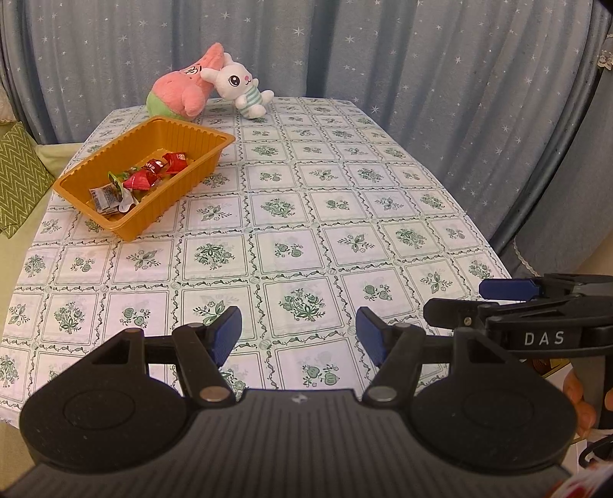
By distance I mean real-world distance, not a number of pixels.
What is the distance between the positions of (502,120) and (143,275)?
135.4 cm

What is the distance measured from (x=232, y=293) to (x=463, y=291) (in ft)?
1.07

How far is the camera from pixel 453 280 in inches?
15.09

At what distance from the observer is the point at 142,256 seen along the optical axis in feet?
1.15

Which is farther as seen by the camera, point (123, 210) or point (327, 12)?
point (327, 12)

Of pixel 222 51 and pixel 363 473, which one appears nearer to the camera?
pixel 363 473

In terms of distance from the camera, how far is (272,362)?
28.1cm

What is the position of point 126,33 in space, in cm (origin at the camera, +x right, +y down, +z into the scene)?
(-60.8, -73.6, 66.2)

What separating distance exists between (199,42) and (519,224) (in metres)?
1.57

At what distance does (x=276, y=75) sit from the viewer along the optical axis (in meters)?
0.81

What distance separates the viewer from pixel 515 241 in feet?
3.64

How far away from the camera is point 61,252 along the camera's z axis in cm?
32.6

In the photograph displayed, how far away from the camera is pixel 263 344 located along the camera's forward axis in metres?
0.29

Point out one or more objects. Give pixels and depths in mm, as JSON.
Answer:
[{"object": "pink plush", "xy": [180, 92], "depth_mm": 531}, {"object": "white rabbit plush", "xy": [241, 85], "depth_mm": 600}, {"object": "orange ribbed tray", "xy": [95, 218], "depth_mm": 299}, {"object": "green-patterned white cloth", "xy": [338, 198], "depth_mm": 485}]

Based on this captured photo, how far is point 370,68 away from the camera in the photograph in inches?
32.05

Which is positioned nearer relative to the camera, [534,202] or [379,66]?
[379,66]

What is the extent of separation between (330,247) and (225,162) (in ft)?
0.89

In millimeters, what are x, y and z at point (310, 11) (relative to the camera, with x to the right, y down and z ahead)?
(32, -671, 629)
